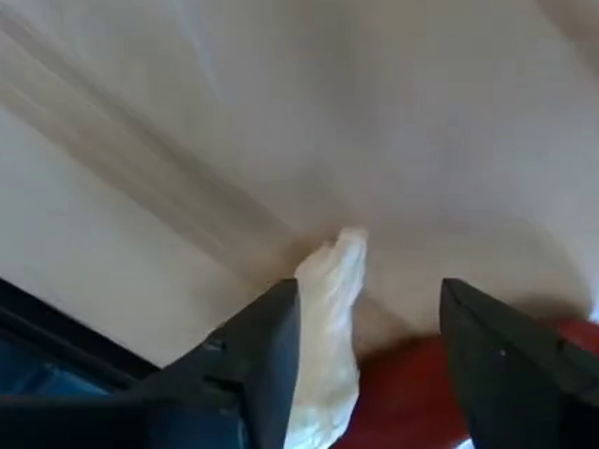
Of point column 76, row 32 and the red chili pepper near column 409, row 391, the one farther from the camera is the red chili pepper near column 409, row 391.
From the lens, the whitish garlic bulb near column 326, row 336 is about 116 millimeters away.
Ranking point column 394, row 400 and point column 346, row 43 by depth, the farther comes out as point column 394, row 400.
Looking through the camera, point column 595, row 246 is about 110 millimeters away.
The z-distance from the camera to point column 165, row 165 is 120 millimeters.
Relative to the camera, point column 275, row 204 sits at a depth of 121 millimeters.
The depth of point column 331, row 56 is 93 millimeters.
